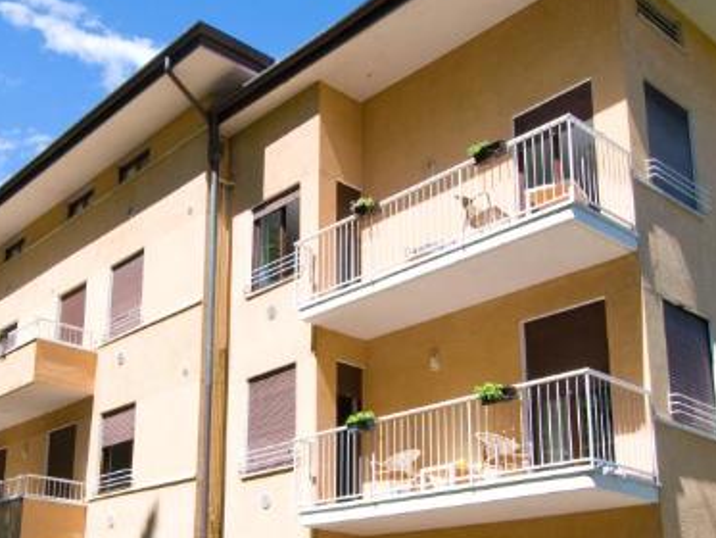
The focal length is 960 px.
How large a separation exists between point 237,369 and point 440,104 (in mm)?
4946

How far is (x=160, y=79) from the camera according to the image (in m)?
16.5

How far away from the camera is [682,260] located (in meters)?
12.6

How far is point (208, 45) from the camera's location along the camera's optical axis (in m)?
15.8

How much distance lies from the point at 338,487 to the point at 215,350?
137 inches

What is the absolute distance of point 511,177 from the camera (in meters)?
12.7

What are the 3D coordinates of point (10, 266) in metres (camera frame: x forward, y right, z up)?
(21.99, -8.18, 0.07)

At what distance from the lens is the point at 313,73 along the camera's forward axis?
15332 mm

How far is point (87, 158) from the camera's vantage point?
1909cm

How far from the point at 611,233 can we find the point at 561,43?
321 centimetres

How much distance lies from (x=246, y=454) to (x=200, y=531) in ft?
4.48

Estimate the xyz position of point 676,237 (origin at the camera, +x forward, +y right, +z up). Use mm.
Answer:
(12686, 3868, 312)

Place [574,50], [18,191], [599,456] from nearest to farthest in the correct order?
1. [599,456]
2. [574,50]
3. [18,191]

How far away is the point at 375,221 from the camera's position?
45.8 ft

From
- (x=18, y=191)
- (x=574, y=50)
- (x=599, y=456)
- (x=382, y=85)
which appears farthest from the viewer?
(x=18, y=191)

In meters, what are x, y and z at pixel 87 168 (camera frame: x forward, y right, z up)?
(19.49, -5.54, 2.01)

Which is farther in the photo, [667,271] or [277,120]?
[277,120]

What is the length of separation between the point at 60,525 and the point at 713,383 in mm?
10906

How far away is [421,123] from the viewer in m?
14.9

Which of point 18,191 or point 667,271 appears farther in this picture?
point 18,191

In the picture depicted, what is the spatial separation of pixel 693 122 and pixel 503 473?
5954 millimetres

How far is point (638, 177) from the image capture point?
1230 centimetres

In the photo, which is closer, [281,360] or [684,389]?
[684,389]
